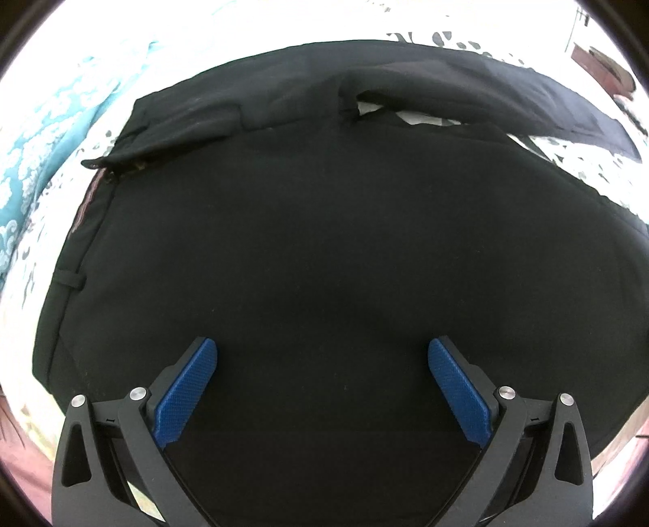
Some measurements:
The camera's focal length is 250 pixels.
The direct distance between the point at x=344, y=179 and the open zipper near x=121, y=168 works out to 19 cm.
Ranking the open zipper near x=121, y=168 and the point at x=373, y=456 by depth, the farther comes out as the open zipper near x=121, y=168.
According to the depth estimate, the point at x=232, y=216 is 11 cm from the camera.
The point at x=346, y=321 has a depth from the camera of 10 cm.
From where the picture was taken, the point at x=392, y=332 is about 10 cm away.
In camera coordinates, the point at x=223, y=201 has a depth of 12 cm.
